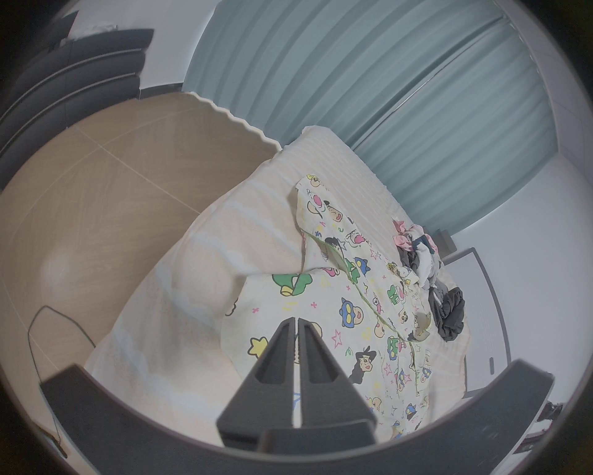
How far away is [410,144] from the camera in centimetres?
104.8

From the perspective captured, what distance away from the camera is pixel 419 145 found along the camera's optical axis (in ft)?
3.379

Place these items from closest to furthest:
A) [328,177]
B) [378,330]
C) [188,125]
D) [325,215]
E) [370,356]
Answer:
[370,356] < [378,330] < [325,215] < [328,177] < [188,125]

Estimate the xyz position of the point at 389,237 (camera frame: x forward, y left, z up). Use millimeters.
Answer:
(575, -367, 1)

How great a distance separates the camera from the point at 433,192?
127.9 cm

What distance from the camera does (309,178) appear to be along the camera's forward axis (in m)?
0.392

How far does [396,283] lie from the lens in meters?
0.411

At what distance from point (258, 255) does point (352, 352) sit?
195 millimetres

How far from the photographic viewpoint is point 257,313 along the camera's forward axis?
0.142 meters

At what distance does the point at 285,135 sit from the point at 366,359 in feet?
5.040

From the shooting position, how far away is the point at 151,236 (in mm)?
460

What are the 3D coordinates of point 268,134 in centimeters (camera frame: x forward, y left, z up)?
(128.5, 24.3, 92.6)

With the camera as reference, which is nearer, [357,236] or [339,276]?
[339,276]

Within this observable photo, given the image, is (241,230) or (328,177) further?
(328,177)

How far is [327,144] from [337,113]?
0.626 metres

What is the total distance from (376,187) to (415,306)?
72.8 centimetres

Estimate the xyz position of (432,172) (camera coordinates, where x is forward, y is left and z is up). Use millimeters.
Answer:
(1149, -1275, 607)

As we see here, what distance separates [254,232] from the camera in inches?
8.80

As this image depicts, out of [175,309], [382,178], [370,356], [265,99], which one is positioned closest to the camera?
[175,309]

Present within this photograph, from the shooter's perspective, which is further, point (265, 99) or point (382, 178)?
point (382, 178)

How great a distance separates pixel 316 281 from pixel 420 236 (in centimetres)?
71.0

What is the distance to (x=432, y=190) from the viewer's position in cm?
126.7

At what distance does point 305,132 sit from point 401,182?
1.098m
